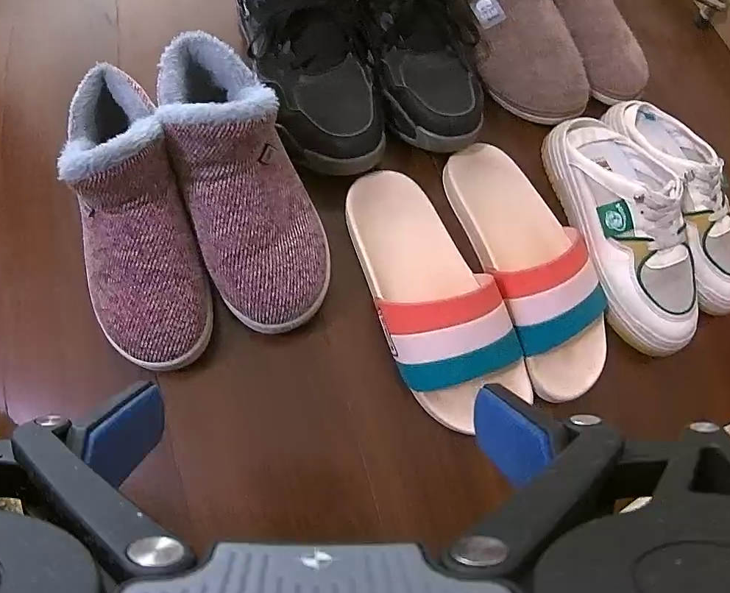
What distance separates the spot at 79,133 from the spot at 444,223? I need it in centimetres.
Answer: 32cm
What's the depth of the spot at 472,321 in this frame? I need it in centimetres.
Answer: 41cm
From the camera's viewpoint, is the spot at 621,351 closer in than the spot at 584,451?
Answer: no
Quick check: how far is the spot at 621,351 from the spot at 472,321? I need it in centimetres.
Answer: 17cm
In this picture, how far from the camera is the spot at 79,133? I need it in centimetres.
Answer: 36cm
